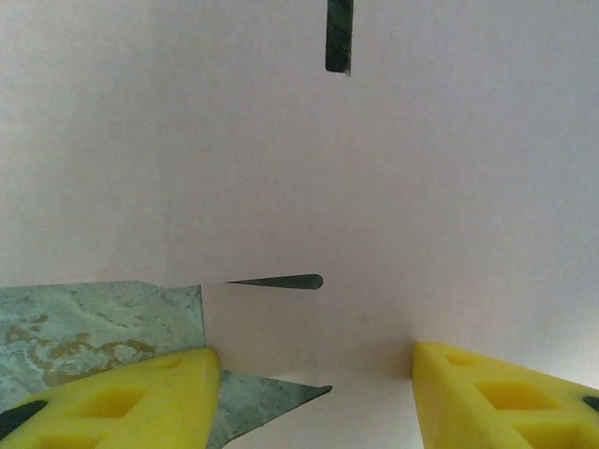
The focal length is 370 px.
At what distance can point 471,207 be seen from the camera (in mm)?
102

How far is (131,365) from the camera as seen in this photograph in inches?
3.09

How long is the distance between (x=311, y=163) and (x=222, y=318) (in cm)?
4.7

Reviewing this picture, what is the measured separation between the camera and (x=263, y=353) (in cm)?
9.8

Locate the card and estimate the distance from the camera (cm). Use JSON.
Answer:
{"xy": [373, 168], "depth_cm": 10.6}

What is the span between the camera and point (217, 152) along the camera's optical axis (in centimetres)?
7.8

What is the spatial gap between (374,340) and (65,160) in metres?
0.090

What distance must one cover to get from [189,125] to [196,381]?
0.055 m

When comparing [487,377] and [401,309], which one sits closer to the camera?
[487,377]

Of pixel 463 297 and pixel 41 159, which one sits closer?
pixel 41 159

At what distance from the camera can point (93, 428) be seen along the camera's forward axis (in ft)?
0.190

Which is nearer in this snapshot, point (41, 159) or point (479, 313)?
point (41, 159)

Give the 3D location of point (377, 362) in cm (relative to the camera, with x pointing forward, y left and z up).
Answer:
(11.1, -2.2, -4.2)

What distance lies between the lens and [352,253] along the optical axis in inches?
3.97

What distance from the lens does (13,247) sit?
66 mm

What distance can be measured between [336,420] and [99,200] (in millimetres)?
92

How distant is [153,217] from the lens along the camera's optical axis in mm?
76

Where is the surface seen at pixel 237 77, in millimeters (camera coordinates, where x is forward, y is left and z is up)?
(76, 14, 31)
